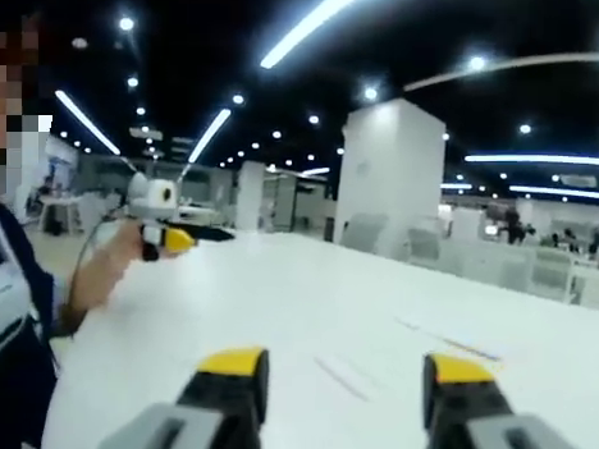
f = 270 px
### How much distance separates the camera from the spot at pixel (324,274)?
The camera sees the spot at pixel (324,274) at a depth of 0.81 m.

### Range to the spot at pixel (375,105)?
Seen from the camera, the spot at pixel (375,105) lies at a depth of 3.32 m.

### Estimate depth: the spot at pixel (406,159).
The distance between the lens and the spot at pixel (406,159) is 3.02 m.

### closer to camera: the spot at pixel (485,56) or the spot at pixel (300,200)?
In the comparison between the spot at pixel (485,56) and the spot at pixel (300,200), the closer to the camera is the spot at pixel (485,56).

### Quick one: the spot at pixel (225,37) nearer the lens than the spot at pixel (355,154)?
yep

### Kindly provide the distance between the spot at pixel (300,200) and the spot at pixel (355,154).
The direct distance between the spot at pixel (300,200) and the spot at pixel (355,154) works out to 1.98 m.

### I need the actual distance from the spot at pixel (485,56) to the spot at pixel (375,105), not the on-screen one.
The spot at pixel (485,56) and the spot at pixel (375,105) are 1.67 m apart.

